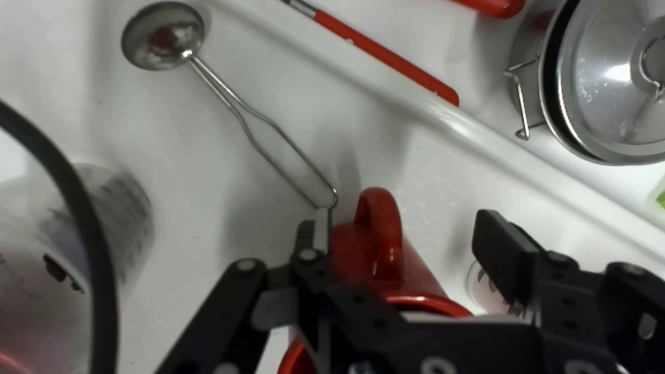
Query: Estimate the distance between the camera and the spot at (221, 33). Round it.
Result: 0.18 metres.
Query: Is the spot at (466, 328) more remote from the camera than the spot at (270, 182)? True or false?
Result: False.
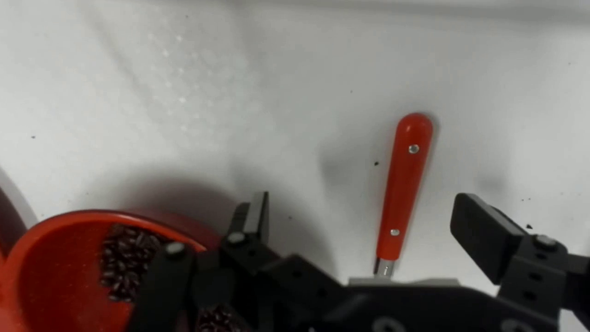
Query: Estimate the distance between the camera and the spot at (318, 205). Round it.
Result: 0.21 metres.
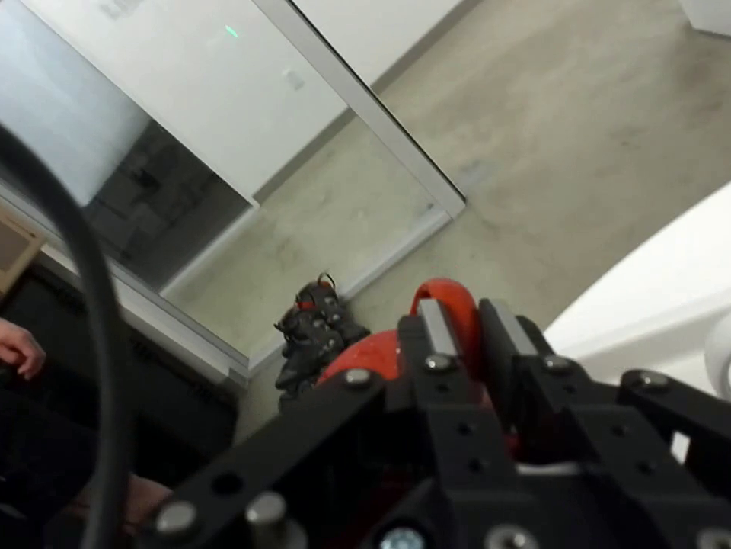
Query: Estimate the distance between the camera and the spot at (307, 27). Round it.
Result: 1.77 metres.
